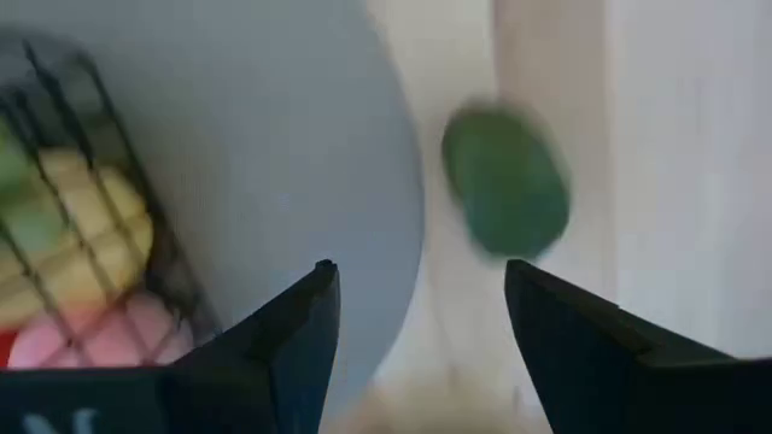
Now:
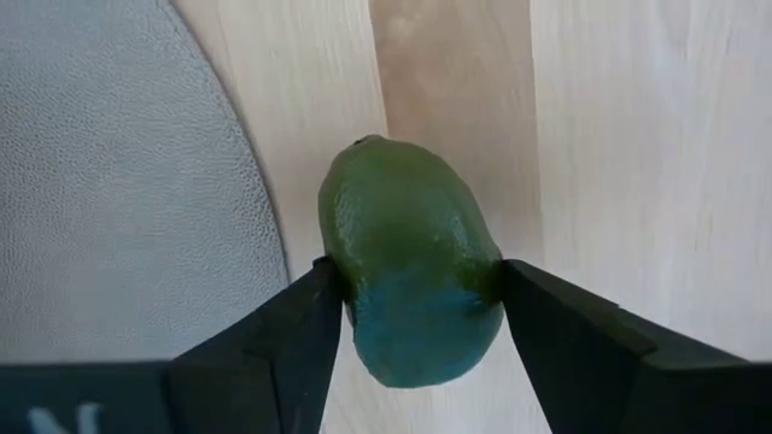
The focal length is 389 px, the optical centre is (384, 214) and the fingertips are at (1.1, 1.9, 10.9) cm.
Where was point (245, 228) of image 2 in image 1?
[398, 161]
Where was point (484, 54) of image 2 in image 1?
[574, 41]
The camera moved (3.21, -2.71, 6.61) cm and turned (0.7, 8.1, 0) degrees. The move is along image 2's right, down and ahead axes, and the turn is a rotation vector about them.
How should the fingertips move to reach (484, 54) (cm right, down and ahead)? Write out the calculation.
In image 1: (574, 41)
Lens distortion: small, but the shift is too small to rely on once the turn is undone
Depth ≈ 11.5 cm
Right of the camera = (x − centre x) × depth / focal length = (484 − 384) × 11.5 / 389 = 3.0 cm
Down from the camera = (y − centre y) × depth / focal length = (54 − 214) × 11.5 / 389 = -4.7 cm
From the fingertips = (right, down, depth) − fingertips = (3.0, -4.7, 11.5) − (1.1, 1.9, 10.9) = (1.9, -6.6, 0.6) cm
Between the fingers? no
